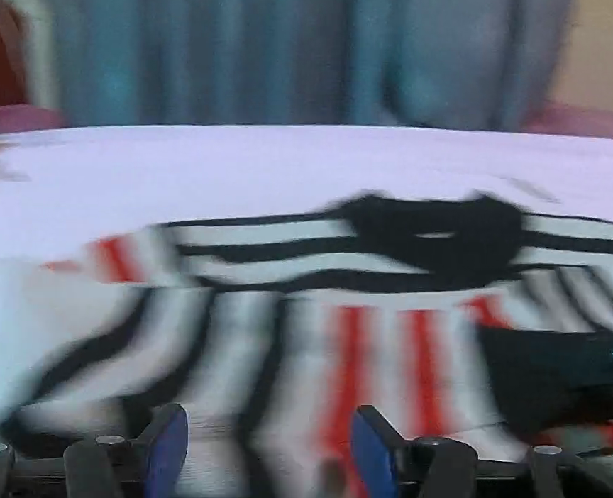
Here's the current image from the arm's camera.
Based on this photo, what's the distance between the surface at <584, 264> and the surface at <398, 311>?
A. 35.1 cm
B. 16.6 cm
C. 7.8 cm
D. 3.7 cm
B
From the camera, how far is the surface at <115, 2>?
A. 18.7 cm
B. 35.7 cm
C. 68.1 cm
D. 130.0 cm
D
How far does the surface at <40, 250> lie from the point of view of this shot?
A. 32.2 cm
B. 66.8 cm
A
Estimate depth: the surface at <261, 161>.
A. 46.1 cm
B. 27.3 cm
A
